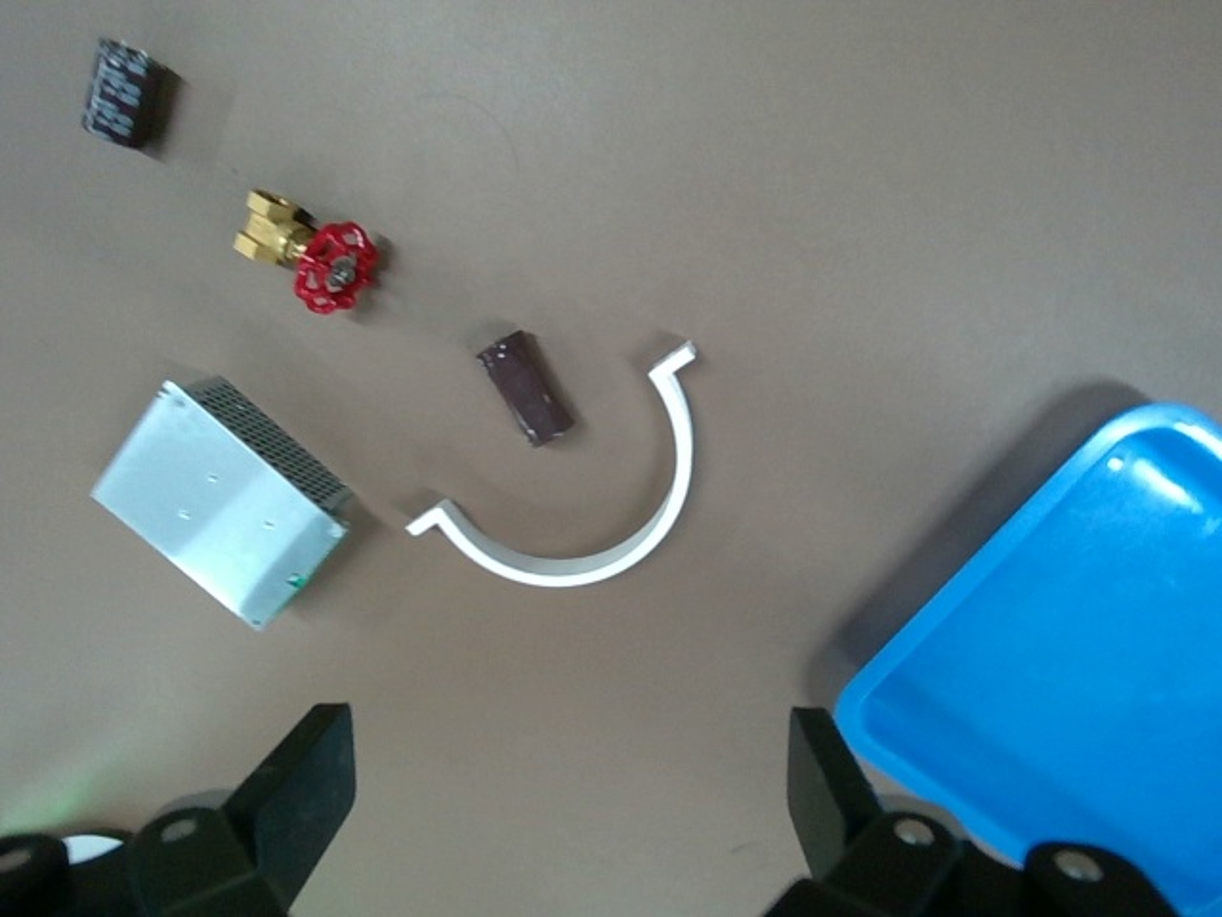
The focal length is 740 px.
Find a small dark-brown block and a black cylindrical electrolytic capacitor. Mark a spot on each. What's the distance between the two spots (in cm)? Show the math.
Small dark-brown block: at (526, 390), depth ≈ 40.8 cm
Black cylindrical electrolytic capacitor: at (121, 96), depth ≈ 38.4 cm
Difference in the image plane ≈ 25.9 cm
Depth difference = 40.8 - 38.4 = 2.4 cm
Distance = √(difference in the image plane² + depth difference²) = √(25.9² + 2.4²) = 26.0 cm
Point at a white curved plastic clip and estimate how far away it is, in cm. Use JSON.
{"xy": [613, 560], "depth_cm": 43.6}
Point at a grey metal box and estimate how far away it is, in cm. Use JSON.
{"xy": [222, 503], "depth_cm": 43.3}
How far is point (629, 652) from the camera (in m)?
0.478
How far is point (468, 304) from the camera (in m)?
0.422
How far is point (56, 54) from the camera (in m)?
0.406
